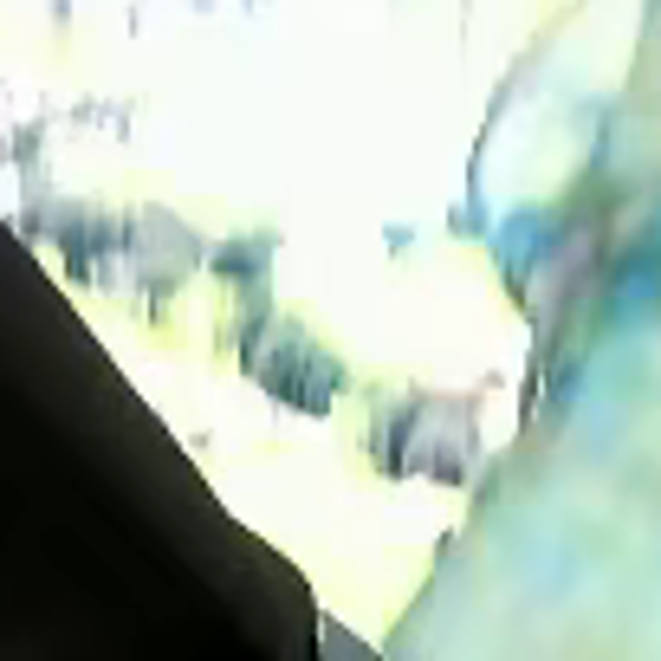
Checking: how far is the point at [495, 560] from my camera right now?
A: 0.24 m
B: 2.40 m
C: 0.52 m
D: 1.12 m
C

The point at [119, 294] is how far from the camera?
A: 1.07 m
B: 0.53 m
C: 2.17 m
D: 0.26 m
B

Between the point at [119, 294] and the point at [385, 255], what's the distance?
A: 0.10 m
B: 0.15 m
A

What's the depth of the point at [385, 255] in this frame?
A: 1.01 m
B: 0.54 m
B

